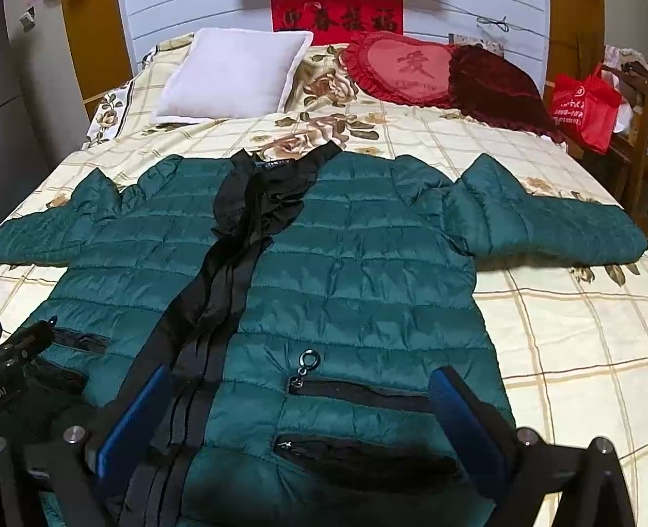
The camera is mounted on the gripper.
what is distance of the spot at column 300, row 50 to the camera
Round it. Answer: Looks like 0.81 metres.
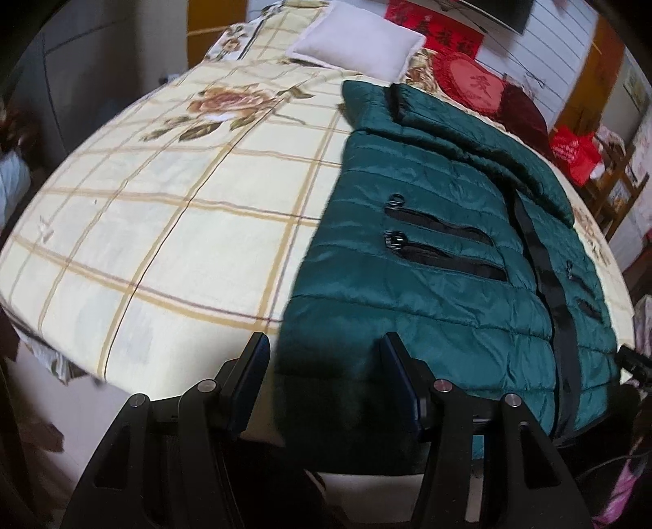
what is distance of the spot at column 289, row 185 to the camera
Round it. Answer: Looks like 0.23 metres.
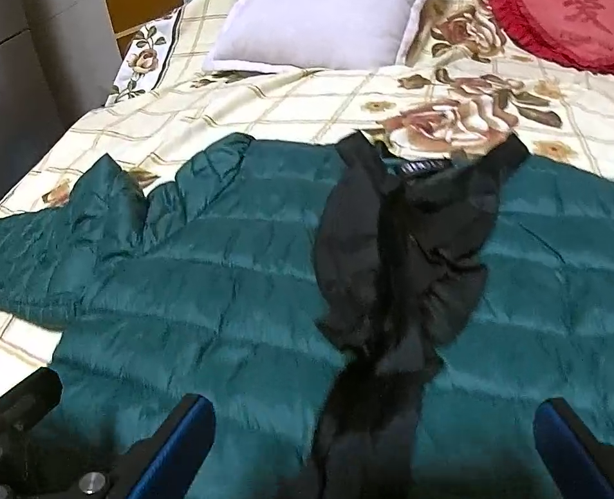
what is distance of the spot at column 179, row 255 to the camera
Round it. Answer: Looks like 0.28 metres.
